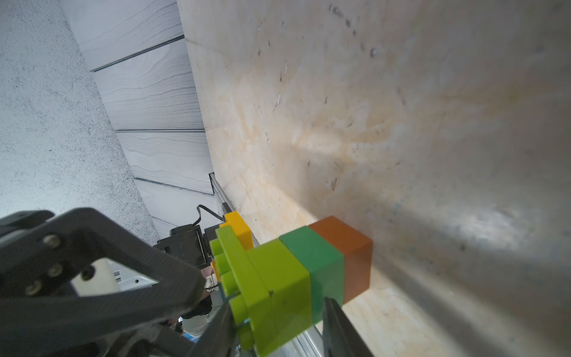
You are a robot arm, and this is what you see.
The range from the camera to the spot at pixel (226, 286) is 8.2 cm.
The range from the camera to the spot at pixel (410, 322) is 8.8 cm.
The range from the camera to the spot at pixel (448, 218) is 6.5 cm.
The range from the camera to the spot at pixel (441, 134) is 6.1 cm.
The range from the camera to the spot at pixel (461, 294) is 6.7 cm.
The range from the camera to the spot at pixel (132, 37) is 48.0 cm.
